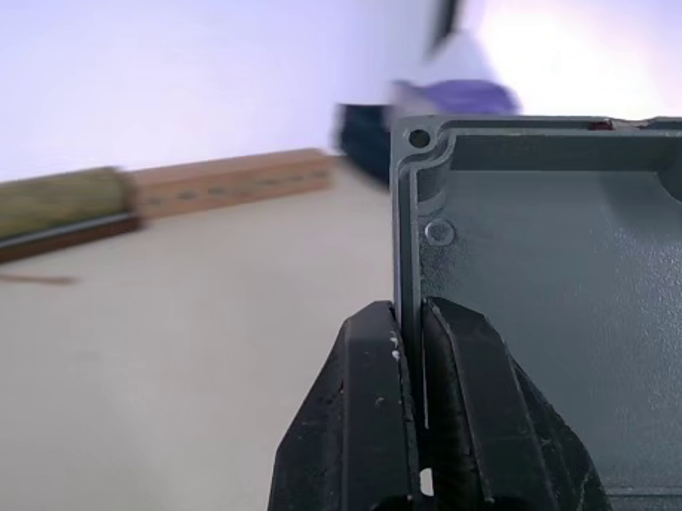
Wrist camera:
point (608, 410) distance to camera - 10.3 centimetres
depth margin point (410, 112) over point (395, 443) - 58.3 centimetres
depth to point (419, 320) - 9.4 centimetres
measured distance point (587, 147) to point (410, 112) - 54.6 centimetres
